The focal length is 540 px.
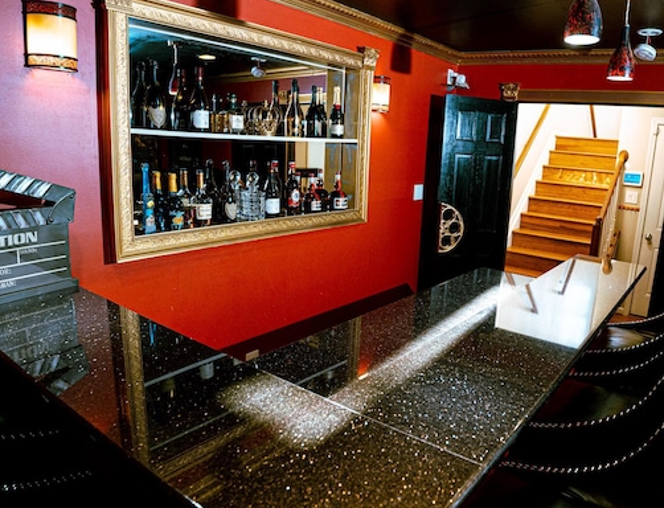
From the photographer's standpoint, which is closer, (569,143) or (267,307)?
(267,307)

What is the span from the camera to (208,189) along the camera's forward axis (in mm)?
3179

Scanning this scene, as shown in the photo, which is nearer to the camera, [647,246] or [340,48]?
[340,48]

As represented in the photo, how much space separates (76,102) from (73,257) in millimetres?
654

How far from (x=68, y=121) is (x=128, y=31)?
0.52 metres

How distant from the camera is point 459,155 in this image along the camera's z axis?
4626mm

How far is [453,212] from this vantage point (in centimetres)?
472

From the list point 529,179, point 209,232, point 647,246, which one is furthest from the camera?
point 529,179

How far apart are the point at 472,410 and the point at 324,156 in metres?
2.92

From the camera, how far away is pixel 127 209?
2.43m

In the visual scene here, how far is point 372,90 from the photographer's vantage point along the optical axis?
3859 millimetres

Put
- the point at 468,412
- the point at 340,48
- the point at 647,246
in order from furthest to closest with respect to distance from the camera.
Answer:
the point at 647,246
the point at 340,48
the point at 468,412

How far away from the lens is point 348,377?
5.00 ft

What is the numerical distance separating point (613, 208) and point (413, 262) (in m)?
2.58

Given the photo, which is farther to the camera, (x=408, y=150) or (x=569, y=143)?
(x=569, y=143)

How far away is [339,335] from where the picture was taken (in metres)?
1.88

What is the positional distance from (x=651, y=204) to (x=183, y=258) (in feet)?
17.5

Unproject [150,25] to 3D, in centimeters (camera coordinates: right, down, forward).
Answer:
(-86, -108, 254)

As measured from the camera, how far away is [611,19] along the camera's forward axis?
3441 millimetres

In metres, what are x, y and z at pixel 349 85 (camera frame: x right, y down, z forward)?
(0.13, -1.19, 3.77)

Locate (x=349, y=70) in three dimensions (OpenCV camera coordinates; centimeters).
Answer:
(12, -128, 374)

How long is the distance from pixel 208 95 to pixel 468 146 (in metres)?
2.42

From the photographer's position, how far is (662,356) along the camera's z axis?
2.00 meters
